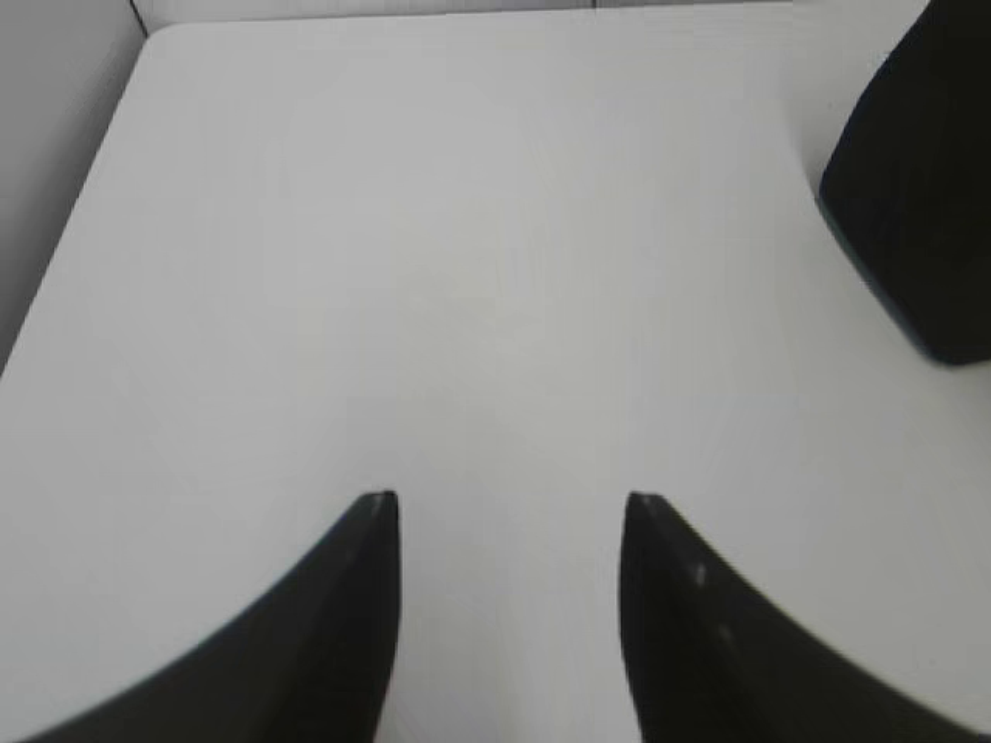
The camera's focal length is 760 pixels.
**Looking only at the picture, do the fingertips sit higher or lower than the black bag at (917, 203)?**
lower

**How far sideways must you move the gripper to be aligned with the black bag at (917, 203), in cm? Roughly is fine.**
20 centimetres right

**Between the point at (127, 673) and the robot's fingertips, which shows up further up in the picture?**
the robot's fingertips

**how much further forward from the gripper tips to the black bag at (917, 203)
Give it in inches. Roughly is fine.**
11 inches

